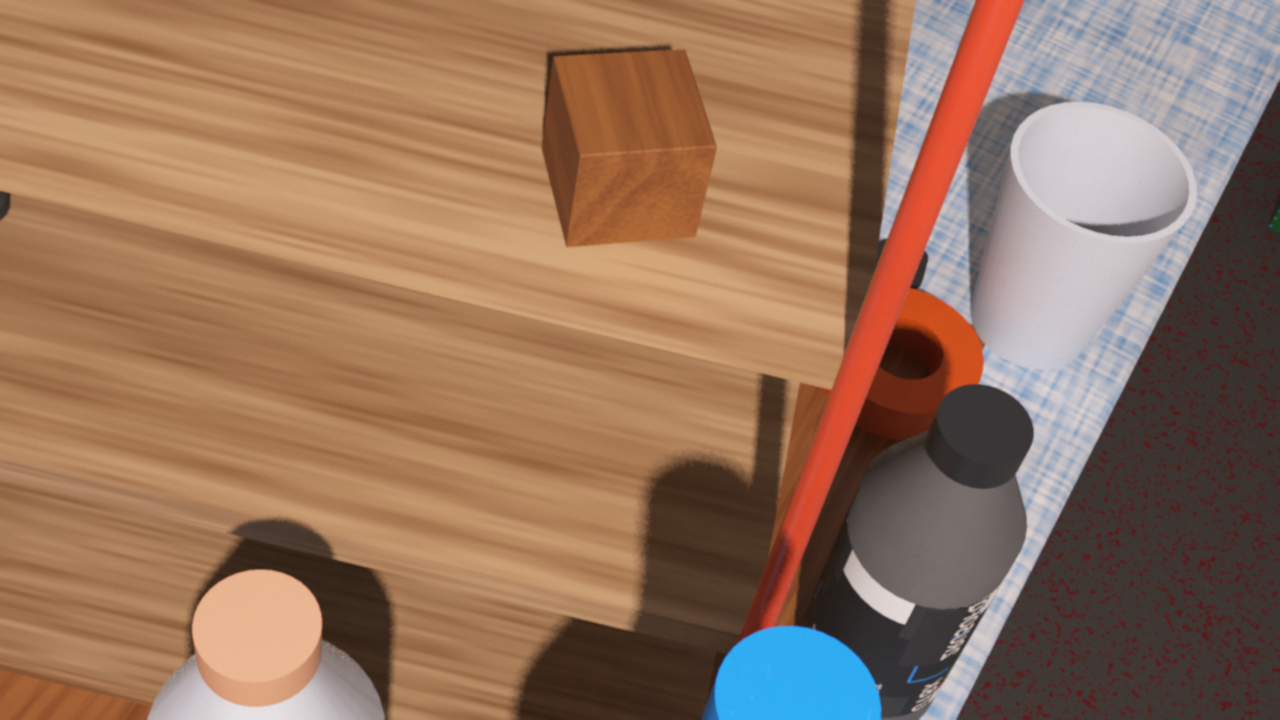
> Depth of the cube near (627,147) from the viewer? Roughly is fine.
Around 39 cm
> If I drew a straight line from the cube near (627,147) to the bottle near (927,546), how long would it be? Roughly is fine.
Around 22 cm
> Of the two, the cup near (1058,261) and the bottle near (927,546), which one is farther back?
The cup
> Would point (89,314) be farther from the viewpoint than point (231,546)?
No
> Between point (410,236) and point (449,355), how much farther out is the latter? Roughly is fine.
Around 14 cm
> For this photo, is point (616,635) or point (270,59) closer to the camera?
Point (270,59)
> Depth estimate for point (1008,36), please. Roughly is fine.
Around 32 cm
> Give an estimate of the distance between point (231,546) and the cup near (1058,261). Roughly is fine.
Around 33 cm
